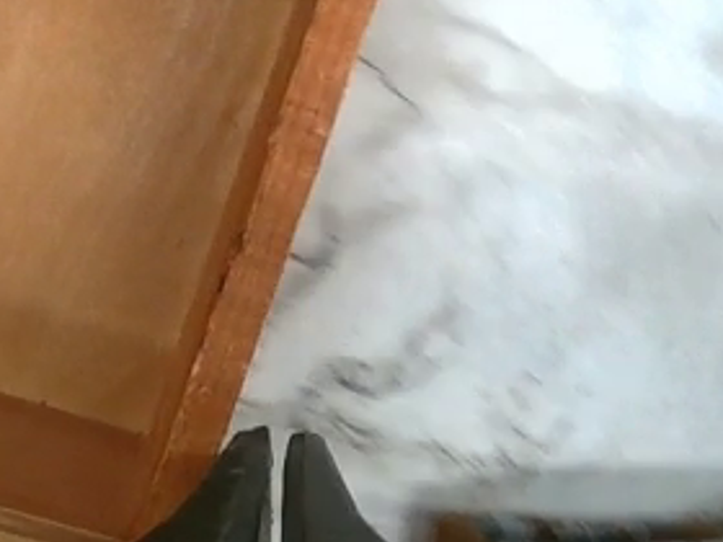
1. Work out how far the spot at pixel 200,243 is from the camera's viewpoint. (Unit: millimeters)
Approximately 172 mm.
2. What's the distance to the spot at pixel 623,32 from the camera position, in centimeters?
Close to 18 cm.
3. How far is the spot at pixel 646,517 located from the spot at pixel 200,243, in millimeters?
roughly 100 mm
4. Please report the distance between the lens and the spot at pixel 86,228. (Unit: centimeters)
Somewhere near 17 cm.
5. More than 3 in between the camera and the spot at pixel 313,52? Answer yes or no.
yes
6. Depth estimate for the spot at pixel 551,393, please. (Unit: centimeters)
Looks like 19 cm.
